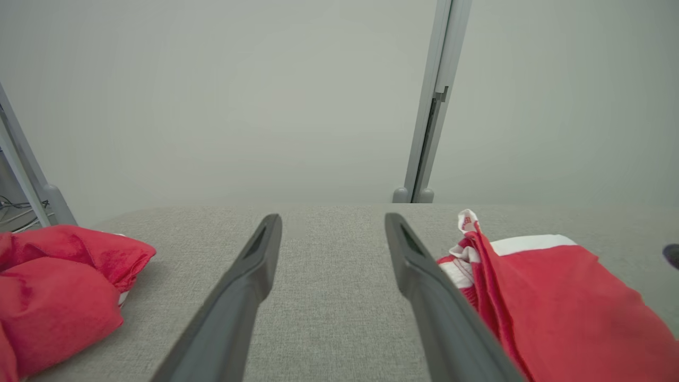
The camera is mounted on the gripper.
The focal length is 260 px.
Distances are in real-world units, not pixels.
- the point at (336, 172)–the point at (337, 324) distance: 52 cm.
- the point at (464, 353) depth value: 5 cm.
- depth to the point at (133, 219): 35 cm.
